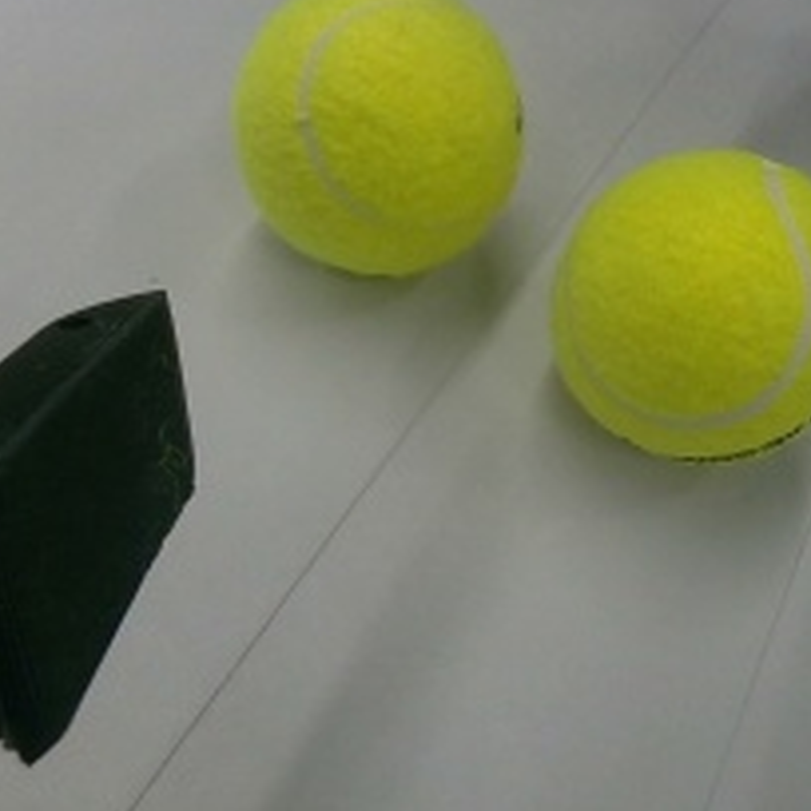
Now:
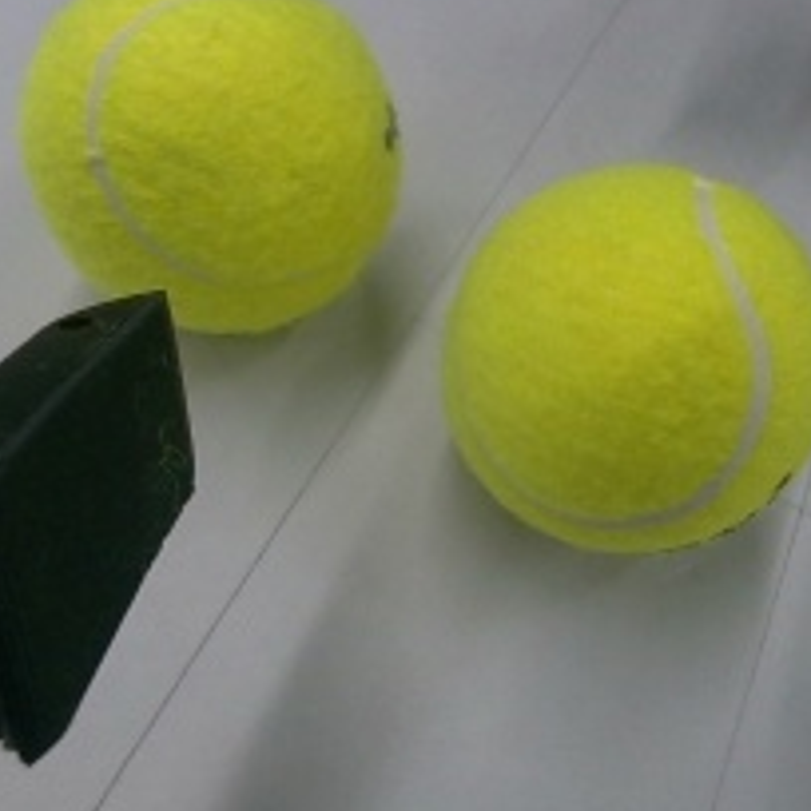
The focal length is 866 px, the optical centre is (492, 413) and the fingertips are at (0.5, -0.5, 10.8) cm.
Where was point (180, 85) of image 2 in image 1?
[374, 67]
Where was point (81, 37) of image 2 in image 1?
[299, 28]
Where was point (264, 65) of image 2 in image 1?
[436, 57]
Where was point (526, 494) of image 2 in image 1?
[620, 396]
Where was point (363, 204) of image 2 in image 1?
[498, 171]
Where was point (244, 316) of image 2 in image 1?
[397, 256]
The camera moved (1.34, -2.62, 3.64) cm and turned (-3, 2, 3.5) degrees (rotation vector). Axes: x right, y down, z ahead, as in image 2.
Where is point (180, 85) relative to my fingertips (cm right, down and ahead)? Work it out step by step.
In image 1: (374, 67)
Lens distortion: small
Without the rotation = (374, 67) rotated by (3, -2, -3.5) degrees = (317, 20)
Parallax in x = 317 - 180 = 137 px
Pixels from centre = 317 - 492 = -175 px
Depth = (focal length * move right - pixels from centre * move ahead) / parallax = (866 * 1.34 - (-175) * 3.64) / 137 = (1160.44 - (-637)) / 137 = 1797.44 / 137 = 13.1 cm
Right of the camera = (x - centre x) * depth / focal length = (180 - 492) * 13.1 / 866 = -4.7 cm
Down from the camera = (y - centre y) * depth / focal length = (85 - 413) * 13.1 / 866 = -5.0 cm
From the fingertips = (right, down, depth) - fingertips = (-4.7, -5.0, 13.1) - (0.5, -0.5, 10.8) = (-5.2, -4.5, 2.3) cm
Between the fingers? no
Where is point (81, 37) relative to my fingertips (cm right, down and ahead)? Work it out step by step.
In image 1: (299, 28)
Lens distortion: small
Without the rotation = (299, 28) rotated by (3, -2, -3.5) degrees = (236, -17)
Parallax in x = 236 - 81 = 155 px
Pixels from centre = 236 - 492 = -256 px
Depth = (focal length * move right - pixels from centre * move ahead) / parallax = (866 * 1.34 - (-256) * 3.64) / 155 = (1160.44 - (-931.84)) / 155 = 2092.28 / 155 = 13.5 cm
Right of the camera = (x - centre x) * depth / focal length = (81 - 492) * 13.5 / 866 = -6.4 cm
Down from the camera = (y - centre y) * depth / focal length = (37 - 413) * 13.5 / 866 = -5.9 cm
From the fingertips = (right, down, depth) - fingertips = (-6.4, -5.9, 13.5) - (0.5, -0.5, 10.8) = (-6.9, -5.4, 2.7) cm
Between the fingers? no
